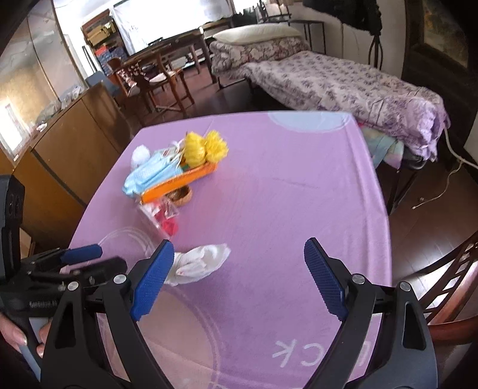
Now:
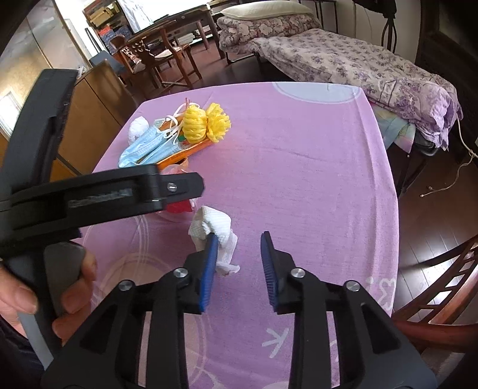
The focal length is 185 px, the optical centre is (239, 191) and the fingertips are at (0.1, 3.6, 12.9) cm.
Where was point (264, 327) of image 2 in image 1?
[273, 340]
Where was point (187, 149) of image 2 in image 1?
[189, 172]
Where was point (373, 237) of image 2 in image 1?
[367, 253]
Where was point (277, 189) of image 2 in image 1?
[276, 216]
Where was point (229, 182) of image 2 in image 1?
[231, 211]
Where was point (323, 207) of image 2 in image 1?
[319, 230]
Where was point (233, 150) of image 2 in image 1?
[233, 180]
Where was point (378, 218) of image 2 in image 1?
[370, 236]
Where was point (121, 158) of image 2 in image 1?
[127, 181]
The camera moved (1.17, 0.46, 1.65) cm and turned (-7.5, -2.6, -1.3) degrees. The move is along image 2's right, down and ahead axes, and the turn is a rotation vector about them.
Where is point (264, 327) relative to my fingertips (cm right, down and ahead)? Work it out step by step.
In image 1: (273, 340)
Lens distortion: too large to triangulate
Depth by eye ~ 11.4 cm
Right of the camera ~ 1.9 cm
Down from the camera ~ 10.6 cm
Offset = (right, down, depth) - fingertips = (1.9, 10.6, 11.4) - (0.1, 3.6, 12.9) = (1.8, 7.0, -1.5) cm
Between the fingers? no
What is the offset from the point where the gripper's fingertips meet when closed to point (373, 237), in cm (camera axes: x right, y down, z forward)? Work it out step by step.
In image 1: (367, 253)
Lens distortion: too large to triangulate
Depth by eye ~ 12.4 cm
Right of the camera ~ 11.5 cm
Down from the camera ~ 3.9 cm
Offset = (right, down, depth) - fingertips = (11.5, 3.9, 12.4) - (0.1, 3.6, 12.9) = (11.4, 0.3, -0.5) cm
Between the fingers? no
